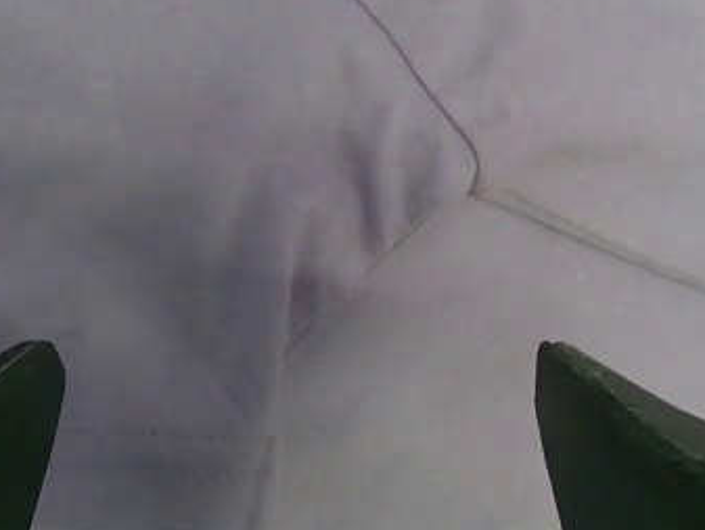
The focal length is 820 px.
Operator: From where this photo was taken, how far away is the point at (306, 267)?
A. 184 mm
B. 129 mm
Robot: A.
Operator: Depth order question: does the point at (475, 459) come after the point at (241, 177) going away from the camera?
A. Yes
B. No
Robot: A.
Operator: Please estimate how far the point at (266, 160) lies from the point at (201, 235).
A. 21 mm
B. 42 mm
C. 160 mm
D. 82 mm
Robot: A.
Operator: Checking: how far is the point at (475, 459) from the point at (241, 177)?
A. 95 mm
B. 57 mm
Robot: A.
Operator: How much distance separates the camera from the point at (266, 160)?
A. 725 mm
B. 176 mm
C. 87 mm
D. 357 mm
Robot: B.
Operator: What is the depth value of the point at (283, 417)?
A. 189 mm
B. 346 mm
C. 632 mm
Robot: A.
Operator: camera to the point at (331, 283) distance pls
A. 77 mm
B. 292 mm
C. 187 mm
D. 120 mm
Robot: C.
